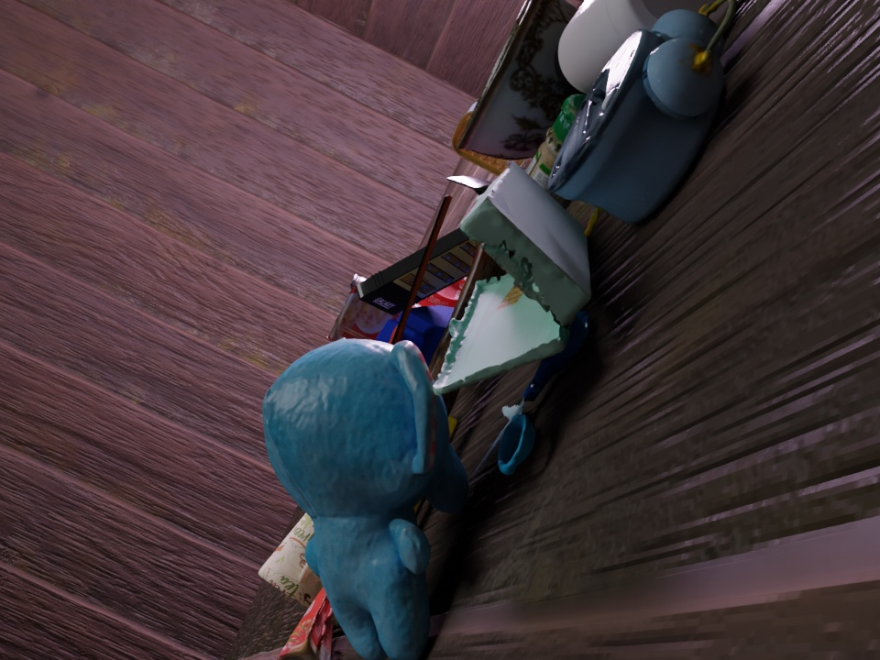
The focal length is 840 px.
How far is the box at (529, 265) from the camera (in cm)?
45.9
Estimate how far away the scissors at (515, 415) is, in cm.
45.1
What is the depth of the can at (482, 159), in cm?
89.5
